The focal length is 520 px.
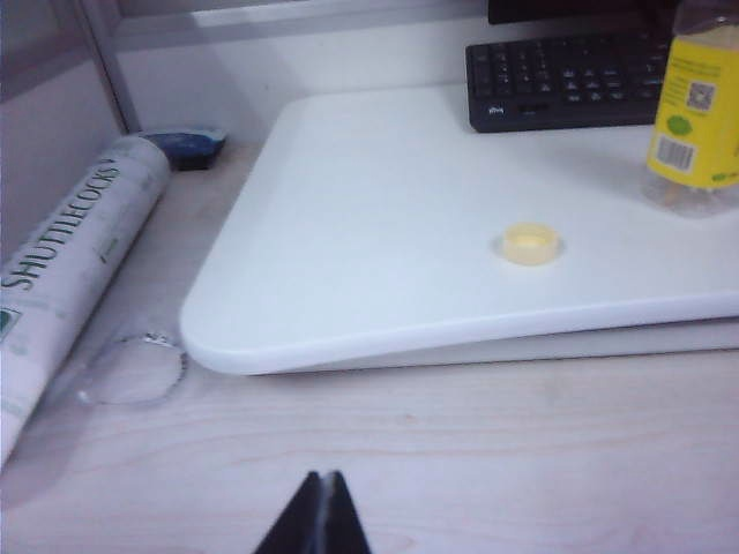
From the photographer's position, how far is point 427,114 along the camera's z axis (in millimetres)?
574

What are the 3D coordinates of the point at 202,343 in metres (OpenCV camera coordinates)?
(-0.099, 0.036, 0.293)

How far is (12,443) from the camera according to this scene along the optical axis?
0.984 ft

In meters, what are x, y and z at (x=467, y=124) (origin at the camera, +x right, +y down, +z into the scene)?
(0.090, -0.159, 0.539)

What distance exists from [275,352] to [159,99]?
542mm

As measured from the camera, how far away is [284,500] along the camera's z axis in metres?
0.274

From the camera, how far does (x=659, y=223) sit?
13.83 inches

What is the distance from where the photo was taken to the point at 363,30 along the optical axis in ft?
2.058

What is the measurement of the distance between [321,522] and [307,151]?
18.34 inches

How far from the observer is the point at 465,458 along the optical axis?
0.285 metres

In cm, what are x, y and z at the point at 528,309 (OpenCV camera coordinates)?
(8.3, 1.8, 29.3)

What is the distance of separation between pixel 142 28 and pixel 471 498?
0.652 meters

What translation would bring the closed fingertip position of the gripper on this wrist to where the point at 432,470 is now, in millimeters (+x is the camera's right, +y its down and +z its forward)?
(38, 65, 185)

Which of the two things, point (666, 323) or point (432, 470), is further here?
point (666, 323)

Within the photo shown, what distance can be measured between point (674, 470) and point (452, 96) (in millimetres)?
471

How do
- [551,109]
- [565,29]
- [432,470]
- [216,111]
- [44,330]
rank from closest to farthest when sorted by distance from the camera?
1. [432,470]
2. [44,330]
3. [551,109]
4. [565,29]
5. [216,111]

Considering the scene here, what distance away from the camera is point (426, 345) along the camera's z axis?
294mm

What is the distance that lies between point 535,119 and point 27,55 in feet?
1.642

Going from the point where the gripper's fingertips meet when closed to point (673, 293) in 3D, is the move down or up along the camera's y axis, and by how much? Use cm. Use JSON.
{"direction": "up", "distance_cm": 2.9}

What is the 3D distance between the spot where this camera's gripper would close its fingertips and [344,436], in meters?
0.216

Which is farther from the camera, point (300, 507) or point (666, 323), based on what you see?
point (666, 323)

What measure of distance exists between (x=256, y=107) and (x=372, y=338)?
0.501 metres

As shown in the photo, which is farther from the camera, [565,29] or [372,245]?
[565,29]

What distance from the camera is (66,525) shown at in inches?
10.75

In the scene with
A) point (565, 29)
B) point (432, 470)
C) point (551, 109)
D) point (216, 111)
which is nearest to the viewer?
point (432, 470)

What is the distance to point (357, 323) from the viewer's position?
11.65 inches

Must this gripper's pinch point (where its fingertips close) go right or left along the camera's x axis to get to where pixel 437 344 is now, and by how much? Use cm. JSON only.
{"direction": "right", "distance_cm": 4.2}
